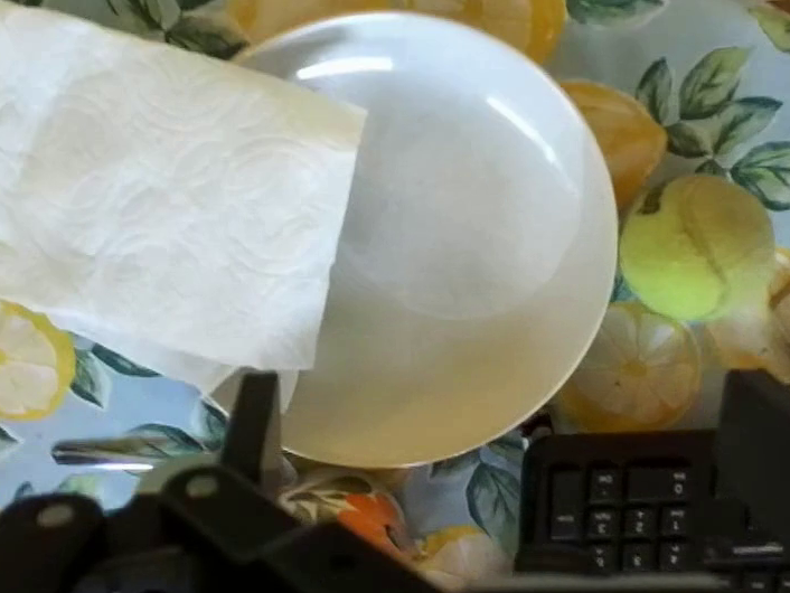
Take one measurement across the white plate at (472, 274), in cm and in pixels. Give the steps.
Physical size ≈ 21.0 cm
Opposite edges: (412, 13), (464, 451)
Size in pixels = √((464 − 412)² + (451 − 13)²) = 441 px
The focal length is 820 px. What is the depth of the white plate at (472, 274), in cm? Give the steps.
Distance = focal length × physical size ÷ size in pixels = 820 × 21.0 ÷ 441 = 39.0 cm
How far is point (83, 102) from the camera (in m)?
0.36
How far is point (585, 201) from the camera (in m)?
0.37
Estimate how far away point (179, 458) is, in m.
0.44
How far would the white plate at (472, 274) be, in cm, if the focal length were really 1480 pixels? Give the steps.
Distance = focal length × physical size ÷ size in pixels = 1480 × 21.0 ÷ 441 = 70.5 cm
